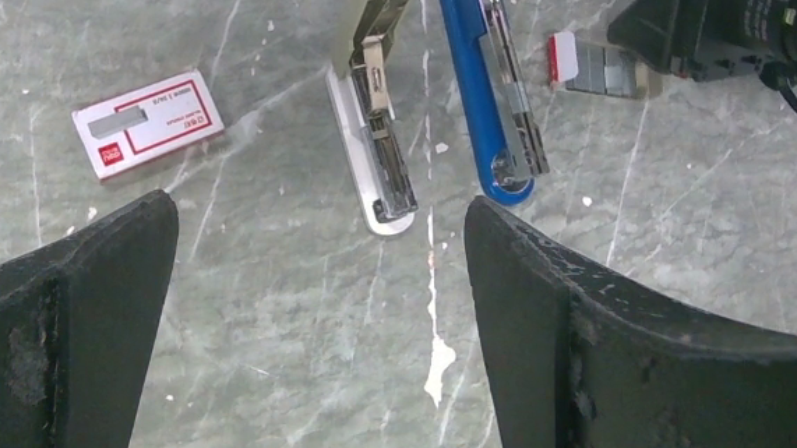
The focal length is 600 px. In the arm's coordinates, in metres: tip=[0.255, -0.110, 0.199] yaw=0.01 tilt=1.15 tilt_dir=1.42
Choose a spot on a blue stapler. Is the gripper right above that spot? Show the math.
Blue stapler: pixel (489, 96)
Where the gripper would land: (216, 245)
Offset right in the image ≈ 0.163 m
Offset up in the image ≈ 0.095 m
Image right, in the arm's axes = (cos(yaw), sin(yaw)) = (cos(0.01), sin(0.01)) = (1.000, 0.010)
Image up, in the arm's axes = (-sin(yaw), cos(yaw)) = (-0.010, 1.000)
Move = offset right · image right + offset up · image up = 0.163 · (1.000, 0.010) + 0.095 · (-0.010, 1.000) = (0.162, 0.097) m
New position = tip + move = (0.255, -0.110) + (0.162, 0.097) = (0.417, -0.013) m
Length of the move = √(0.162² + 0.097²) = 0.189 m
Lined up (within 0.02 m)? 0.189 ≥ 0.02, so no
